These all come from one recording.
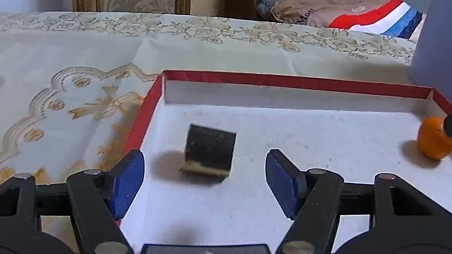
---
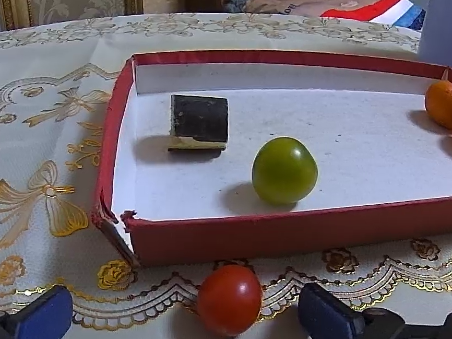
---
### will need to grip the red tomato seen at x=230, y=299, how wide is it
Approximately 2.5 centimeters.

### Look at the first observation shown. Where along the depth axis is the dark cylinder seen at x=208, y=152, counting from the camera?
The camera is 21.3 centimeters from the dark cylinder seen at x=208, y=152.

